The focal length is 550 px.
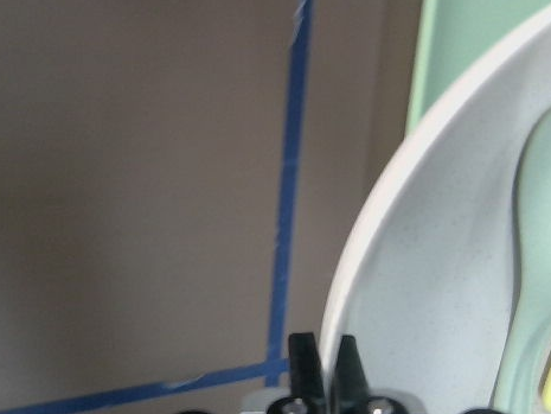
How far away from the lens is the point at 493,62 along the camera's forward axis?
138 millimetres

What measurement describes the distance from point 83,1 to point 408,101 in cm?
16.4

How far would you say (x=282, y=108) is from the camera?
271mm

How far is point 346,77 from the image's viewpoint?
0.278m

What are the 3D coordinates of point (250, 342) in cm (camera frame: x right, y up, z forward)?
(-1.4, -7.5, 30.7)

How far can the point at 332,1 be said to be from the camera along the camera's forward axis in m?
0.264

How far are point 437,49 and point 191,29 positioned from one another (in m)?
0.129

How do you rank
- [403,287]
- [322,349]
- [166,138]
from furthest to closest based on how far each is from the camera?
1. [166,138]
2. [403,287]
3. [322,349]

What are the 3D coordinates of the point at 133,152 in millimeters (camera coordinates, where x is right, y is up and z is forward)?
(-64, 24, 252)

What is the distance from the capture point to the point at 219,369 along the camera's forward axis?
305 millimetres

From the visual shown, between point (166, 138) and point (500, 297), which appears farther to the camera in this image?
point (166, 138)

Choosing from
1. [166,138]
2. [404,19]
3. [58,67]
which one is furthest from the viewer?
[404,19]

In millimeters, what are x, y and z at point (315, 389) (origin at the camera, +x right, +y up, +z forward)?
(9, -41, 122)

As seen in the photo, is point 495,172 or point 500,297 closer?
point 495,172

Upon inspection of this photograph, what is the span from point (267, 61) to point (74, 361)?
6.82 inches

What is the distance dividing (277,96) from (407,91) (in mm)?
72

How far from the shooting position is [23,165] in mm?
237

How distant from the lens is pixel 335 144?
0.943 ft

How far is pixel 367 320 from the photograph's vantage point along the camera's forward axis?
15.7 cm

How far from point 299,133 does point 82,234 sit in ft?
0.374

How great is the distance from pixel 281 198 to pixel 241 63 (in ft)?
0.230

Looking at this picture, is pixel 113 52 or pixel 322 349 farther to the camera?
pixel 113 52

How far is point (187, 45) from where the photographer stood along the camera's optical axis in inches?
9.70
